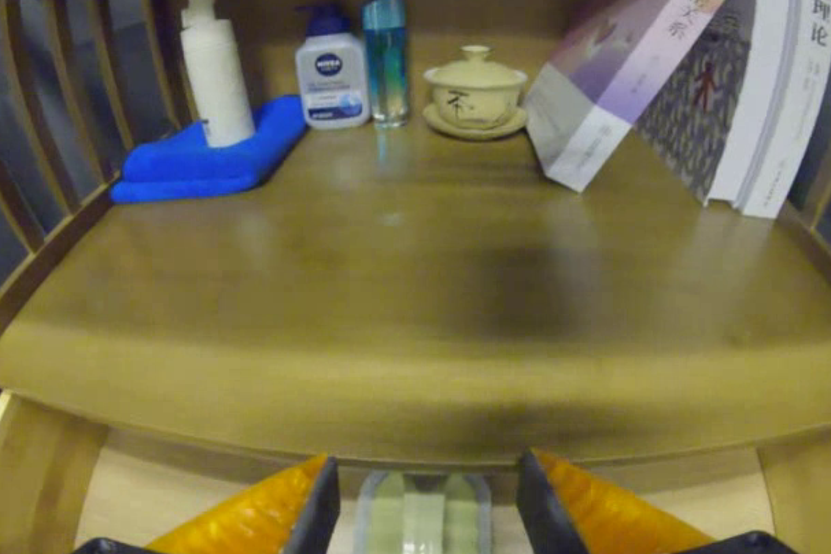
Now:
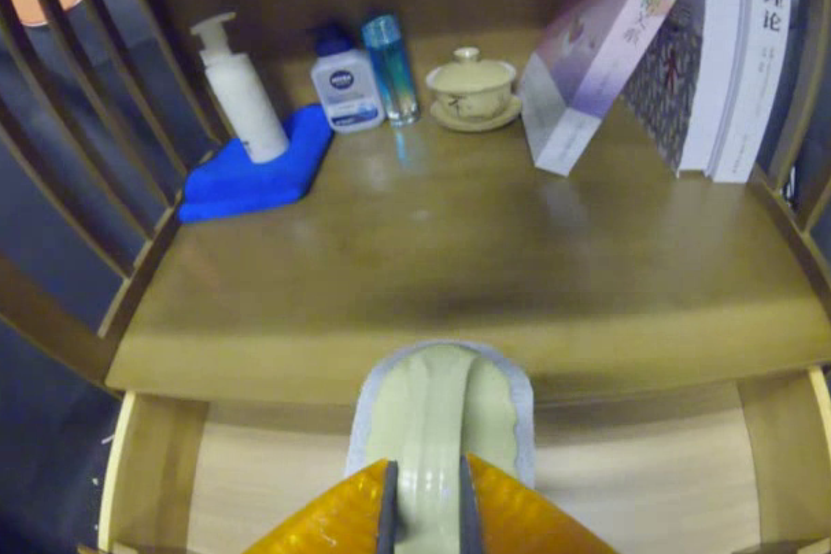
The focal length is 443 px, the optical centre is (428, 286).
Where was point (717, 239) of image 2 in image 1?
[745, 277]
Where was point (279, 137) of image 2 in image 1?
[244, 120]
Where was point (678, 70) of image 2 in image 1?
[714, 83]
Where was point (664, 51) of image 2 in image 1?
[697, 65]
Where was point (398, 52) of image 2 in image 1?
[397, 45]
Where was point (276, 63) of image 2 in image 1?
[260, 44]
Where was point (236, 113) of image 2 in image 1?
[203, 83]
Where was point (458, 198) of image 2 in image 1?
[446, 203]
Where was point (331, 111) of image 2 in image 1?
[309, 101]
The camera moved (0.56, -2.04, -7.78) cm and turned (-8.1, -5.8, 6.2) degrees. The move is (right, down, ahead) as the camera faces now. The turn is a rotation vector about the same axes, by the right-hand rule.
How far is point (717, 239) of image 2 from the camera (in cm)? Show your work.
In image 1: (745, 277)
Lens distortion: too large to triangulate
Estimated depth ≈ 26.4 cm
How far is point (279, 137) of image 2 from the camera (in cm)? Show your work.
In image 1: (244, 120)
Lens distortion: too large to triangulate
Estimated depth ≈ 39.3 cm
